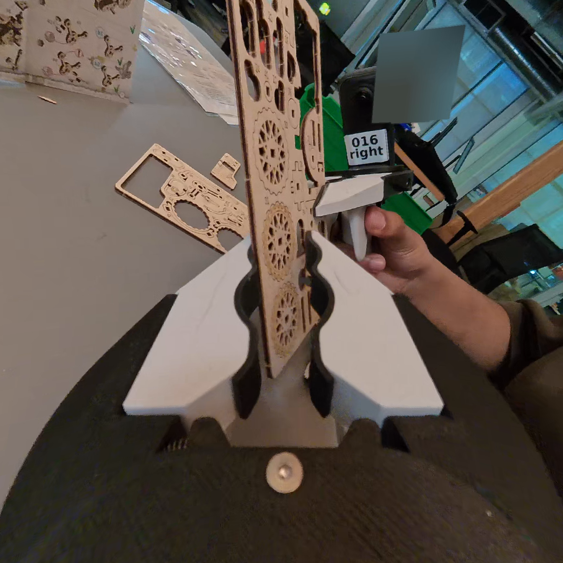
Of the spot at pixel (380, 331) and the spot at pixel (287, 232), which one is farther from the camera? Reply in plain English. The spot at pixel (287, 232) is deeper.
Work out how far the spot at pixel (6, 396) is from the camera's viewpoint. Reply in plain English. Somewhere near 0.124 meters.
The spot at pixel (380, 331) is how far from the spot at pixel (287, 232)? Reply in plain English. I'd say 0.071 meters.
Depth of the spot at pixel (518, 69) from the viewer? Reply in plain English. The camera is 4.612 meters from the spot at pixel (518, 69).
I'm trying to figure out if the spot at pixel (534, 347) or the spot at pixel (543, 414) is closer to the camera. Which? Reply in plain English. The nearer one is the spot at pixel (543, 414).
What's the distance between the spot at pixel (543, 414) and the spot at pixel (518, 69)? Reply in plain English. roughly 6.674 meters
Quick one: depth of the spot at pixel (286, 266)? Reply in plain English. It's roughly 0.138 meters from the lens.
